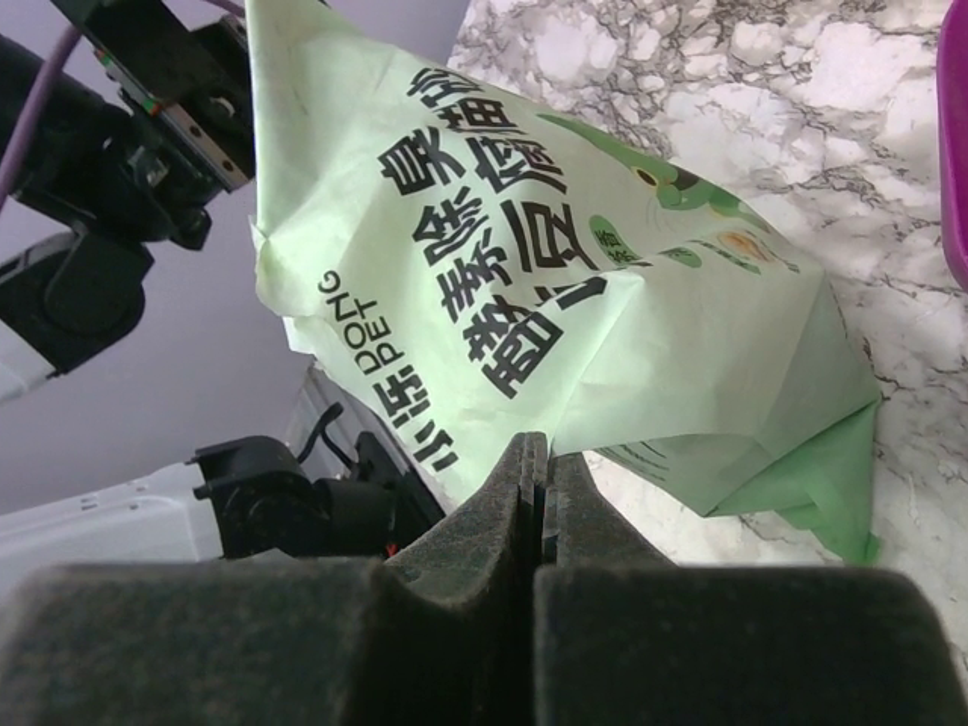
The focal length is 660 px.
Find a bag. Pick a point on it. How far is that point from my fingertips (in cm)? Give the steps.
Where the fingertips would meet: pixel (550, 450), depth ~ 14.9 cm
Bag: pixel (519, 280), depth ~ 16.7 cm
Forward = object depth - fingertip depth = 16.7 - 14.9 = 1.8 cm
Right of the fingertips ~ -0.9 cm
Down from the fingertips ~ -4.1 cm
Distance = sqrt(forward**2 + right**2 + down**2) = sqrt(1.8**2 + (-0.9)**2 + (-4.1)**2) = 4.6 cm
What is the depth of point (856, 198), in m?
0.29
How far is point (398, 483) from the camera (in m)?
0.56
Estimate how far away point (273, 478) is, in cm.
46.0
